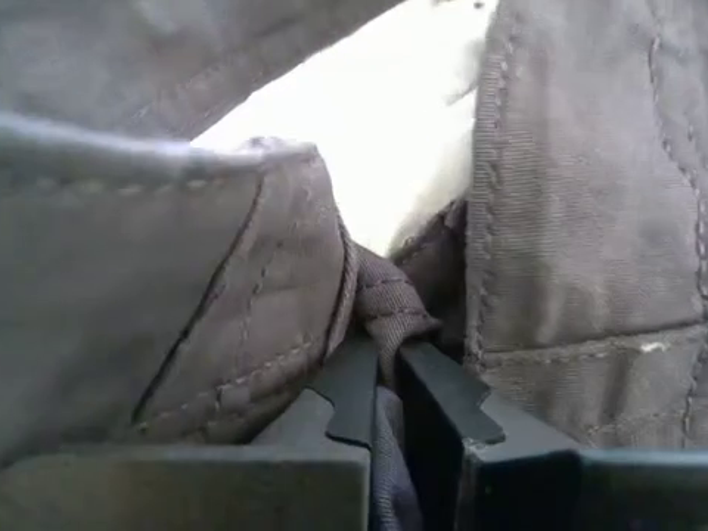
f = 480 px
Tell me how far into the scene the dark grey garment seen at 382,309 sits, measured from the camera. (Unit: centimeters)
The dark grey garment seen at 382,309 appears at a camera distance of 10.1 cm.
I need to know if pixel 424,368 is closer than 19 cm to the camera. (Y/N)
Y.
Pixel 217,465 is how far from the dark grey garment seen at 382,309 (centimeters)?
The vector from the dark grey garment seen at 382,309 to pixel 217,465 has a length of 6.9 cm.
